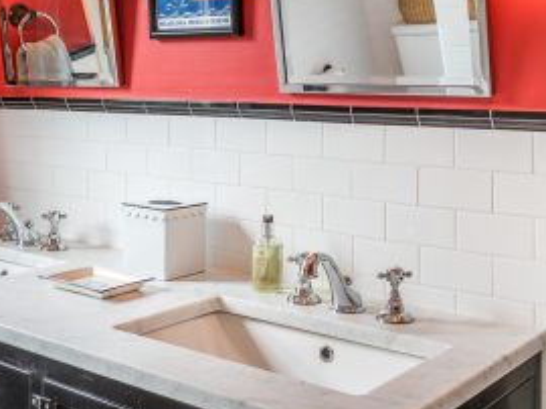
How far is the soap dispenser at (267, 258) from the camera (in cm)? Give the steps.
Opposite edges: (269, 214), (266, 292)
Physical size: about 20.0 cm
Size in pixels = sqrt((269 - 266)^2 + (292 - 214)^2) = 78 px
Focal length: about 950 px
Depth = focal length * physical size / size in pixels = 950 * 20.0 / 78 = 243.6 cm
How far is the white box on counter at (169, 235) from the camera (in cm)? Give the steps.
Opposite edges: (120, 240), (207, 240)
Physical size: about 23.7 cm
Size in pixels = 207 - 120 = 87 px
Depth = focal length * physical size / size in pixels = 950 * 23.7 / 87 = 258.8 cm
